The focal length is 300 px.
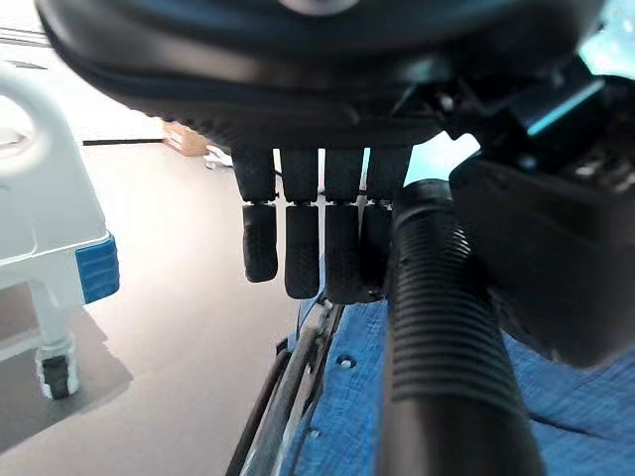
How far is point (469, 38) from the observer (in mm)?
47

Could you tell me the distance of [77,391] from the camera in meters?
0.514

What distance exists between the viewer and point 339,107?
0.062 m

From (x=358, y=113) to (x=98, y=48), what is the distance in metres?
0.047

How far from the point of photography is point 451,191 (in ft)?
0.216

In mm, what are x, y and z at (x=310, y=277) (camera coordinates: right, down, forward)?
(-9, 12, 128)

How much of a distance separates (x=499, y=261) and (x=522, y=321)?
1.7 cm

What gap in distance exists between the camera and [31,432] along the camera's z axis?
0.458 m

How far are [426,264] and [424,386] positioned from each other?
27 mm

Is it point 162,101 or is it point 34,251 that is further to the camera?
point 34,251

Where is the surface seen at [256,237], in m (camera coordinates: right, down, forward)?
(-0.032, -0.005, 0.126)

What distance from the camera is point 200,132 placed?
2.94 inches

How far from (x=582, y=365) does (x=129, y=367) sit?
0.701m

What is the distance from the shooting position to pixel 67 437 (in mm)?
467

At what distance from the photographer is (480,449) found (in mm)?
40

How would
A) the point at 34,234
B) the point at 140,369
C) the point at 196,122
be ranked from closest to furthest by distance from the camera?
1. the point at 196,122
2. the point at 34,234
3. the point at 140,369

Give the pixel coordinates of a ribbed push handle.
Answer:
(447,326)
